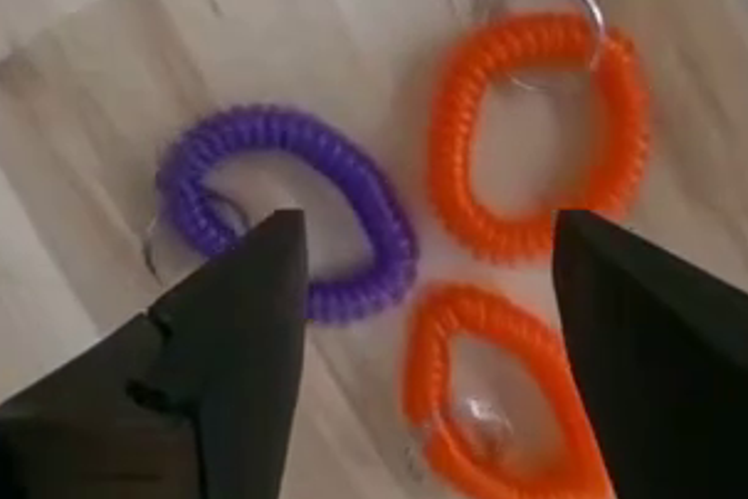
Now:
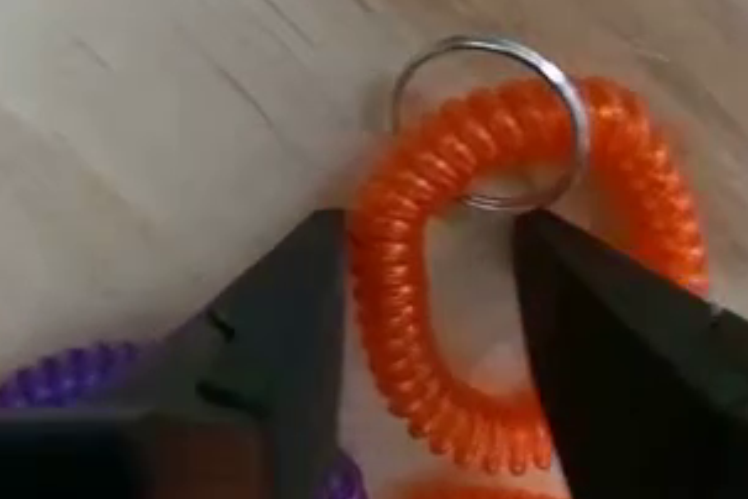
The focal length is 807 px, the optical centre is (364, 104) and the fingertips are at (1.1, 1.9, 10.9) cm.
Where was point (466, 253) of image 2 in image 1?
[503, 112]
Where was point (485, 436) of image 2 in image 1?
[496, 242]
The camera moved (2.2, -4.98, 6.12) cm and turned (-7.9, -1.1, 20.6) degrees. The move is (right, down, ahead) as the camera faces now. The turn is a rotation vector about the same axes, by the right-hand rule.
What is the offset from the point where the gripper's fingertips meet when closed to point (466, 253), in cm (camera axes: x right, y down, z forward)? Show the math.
Same point in image 1: (503, 112)
Lens distortion: small
Corrected for the turn = (503, 112) rotated by (7.9, 1.1, -20.6) degrees = (494, -51)
Parallax in y = -51 − 253 = -304 px
Pixels from centre = -51 − 104 = -155 px
Depth = (focal length × move down − pixels from centre × move ahead) ÷ parallax = (807 × (-4.98) − (-155) × 6.12) ÷ (-304) = (-4018.86 − (-948.6)) ÷ (-304) = -3070.26 ÷ (-304) = 10.1 cm
Right of the camera = (x − centre x) × depth ÷ focal length = (466 − 364) × 10.1 ÷ 807 = 1.3 cm
Down from the camera = (y − centre y) × depth ÷ focal length = (253 − 104) × 10.1 ÷ 807 = 1.9 cm
Offset = (right, down, depth) − fingertips = (1.3, 1.9, 10.1) − (1.1, 1.9, 10.9) = (0.2, 0.0, -0.8) cm
Between the fingers? yes
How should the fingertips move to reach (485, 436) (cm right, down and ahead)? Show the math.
Same point in image 1: (496, 242)
Lens distortion: small
Corrected for the turn = (496, 242) rotated by (7.9, 1.1, -20.6) degrees = (531, 75)
Parallax in y = 75 − 436 = -361 px
Pixels from centre = 75 − 104 = -29 px
Depth = (focal length × move down − pixels from centre × move ahead) ÷ parallax = (807 × (-4.98) − (-29) × 6.12) ÷ (-361) = (-4018.86 − (-177.48)) ÷ (-361) = -3841.38 ÷ (-361) = 10.6 cm
Right of the camera = (x − centre x) × depth ÷ focal length = (485 − 364) × 10.6 ÷ 807 = 1.6 cm
Down from the camera = (y − centre y) × depth ÷ focal length = (436 − 104) × 10.6 ÷ 807 = 4.4 cm
Offset = (right, down, depth) − fingertips = (1.6, 4.4, 10.6) − (1.1, 1.9, 10.9) = (0.5, 2.5, -0.3) cm
Between the fingers? no
